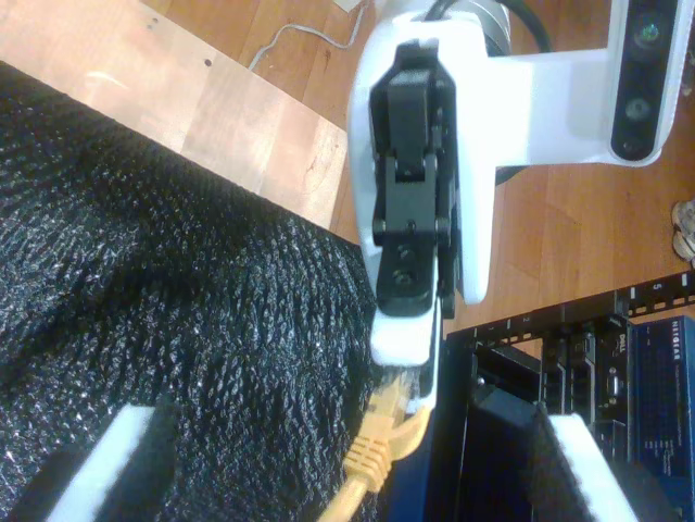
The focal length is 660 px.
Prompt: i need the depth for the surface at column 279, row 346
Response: about 552 millimeters

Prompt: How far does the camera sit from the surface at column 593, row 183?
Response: about 2213 millimeters

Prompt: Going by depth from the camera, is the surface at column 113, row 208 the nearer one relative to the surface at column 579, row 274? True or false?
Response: true

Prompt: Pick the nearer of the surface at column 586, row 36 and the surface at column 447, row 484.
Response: the surface at column 447, row 484

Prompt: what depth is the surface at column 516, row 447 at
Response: about 685 millimeters

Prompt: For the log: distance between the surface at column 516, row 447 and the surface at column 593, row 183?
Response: about 1710 millimeters

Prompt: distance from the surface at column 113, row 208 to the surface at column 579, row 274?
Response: about 1771 millimeters

